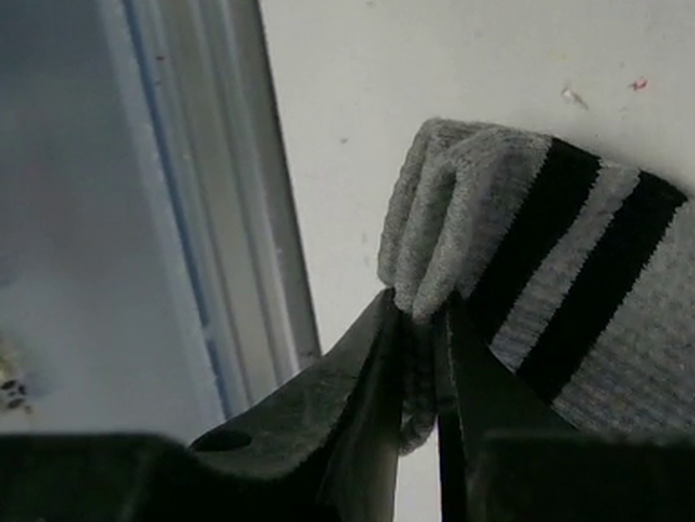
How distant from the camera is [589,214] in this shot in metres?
0.13

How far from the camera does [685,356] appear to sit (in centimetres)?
13.0

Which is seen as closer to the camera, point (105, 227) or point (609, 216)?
point (609, 216)

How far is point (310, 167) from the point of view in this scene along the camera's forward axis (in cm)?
22.0

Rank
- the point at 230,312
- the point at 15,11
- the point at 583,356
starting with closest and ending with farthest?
the point at 583,356 → the point at 230,312 → the point at 15,11

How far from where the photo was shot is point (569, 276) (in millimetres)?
135

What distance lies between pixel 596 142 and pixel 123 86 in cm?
21.9

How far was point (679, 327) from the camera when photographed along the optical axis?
0.424 ft

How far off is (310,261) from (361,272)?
0.085ft

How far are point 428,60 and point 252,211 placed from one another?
0.11 metres

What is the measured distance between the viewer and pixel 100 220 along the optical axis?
386mm

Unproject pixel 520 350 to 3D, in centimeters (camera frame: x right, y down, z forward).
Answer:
(3.6, 1.8, 14.4)

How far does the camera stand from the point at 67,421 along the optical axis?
634 mm

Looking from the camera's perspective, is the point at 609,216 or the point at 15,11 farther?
the point at 15,11

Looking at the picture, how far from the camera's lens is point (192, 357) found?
34.6 centimetres

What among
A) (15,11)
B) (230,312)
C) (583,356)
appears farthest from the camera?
(15,11)

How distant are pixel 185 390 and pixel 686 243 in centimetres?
29.1

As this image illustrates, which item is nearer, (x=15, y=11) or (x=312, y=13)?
(x=312, y=13)

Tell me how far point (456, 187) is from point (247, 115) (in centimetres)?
12.8

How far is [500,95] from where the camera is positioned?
15.2cm

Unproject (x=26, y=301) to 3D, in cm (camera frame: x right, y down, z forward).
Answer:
(-24.9, 3.1, 59.7)

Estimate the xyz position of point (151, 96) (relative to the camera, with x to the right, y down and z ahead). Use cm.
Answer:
(-7.5, -6.3, 28.2)

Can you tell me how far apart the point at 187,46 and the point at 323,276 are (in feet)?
0.30
